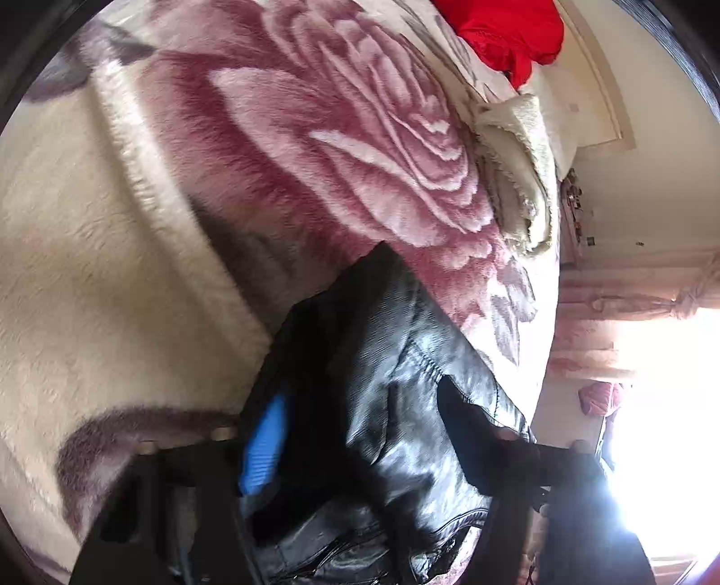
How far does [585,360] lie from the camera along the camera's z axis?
4.181 feet

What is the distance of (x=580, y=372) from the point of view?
49.61 inches

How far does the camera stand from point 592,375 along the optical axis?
3.888 ft

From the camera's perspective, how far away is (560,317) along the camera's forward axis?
1541 mm

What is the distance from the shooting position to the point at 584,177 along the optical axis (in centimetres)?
131.9
